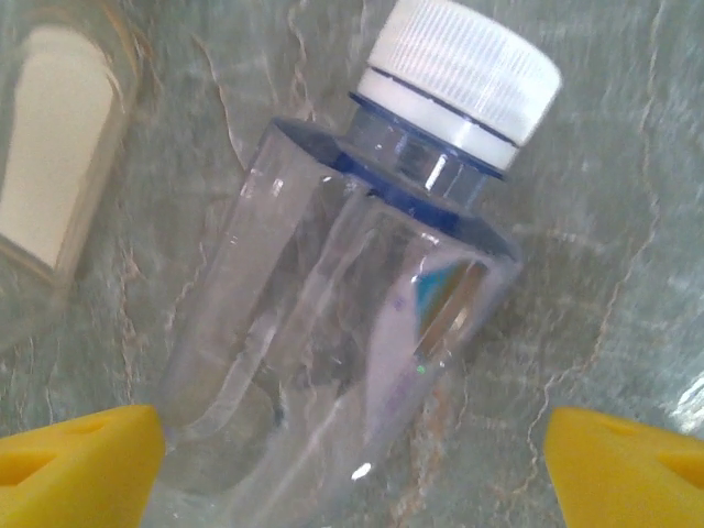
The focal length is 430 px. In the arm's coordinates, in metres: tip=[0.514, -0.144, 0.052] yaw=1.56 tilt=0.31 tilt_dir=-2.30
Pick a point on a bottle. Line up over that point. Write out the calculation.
Bottle: pixel (69, 66)
Where the gripper would land: (382, 353)
Error right in the picture ~ -0.094 m
Error up in the picture ~ 0.085 m
Picture right, in the arm's axes = (cos(yaw), sin(yaw)) = (cos(1.56), sin(1.56)) = (0.011, 1.000)
Picture up, in the arm's axes = (-sin(yaw), cos(yaw)) = (-1.000, 0.011)
Move = error right * picture right + error up * picture up = -0.094 * (0.011, 1.000) + 0.085 * (-1.000, 0.011) = (-0.086, -0.093) m
New position = tip + move = (0.514, -0.144) + (-0.086, -0.093) = (0.428, -0.237) m
Length of the move = sqrt((-0.086)**2 + (-0.093)**2) = 0.127 m
Lined up already (within 0.02 m)? 0.127 >= 0.02, so no
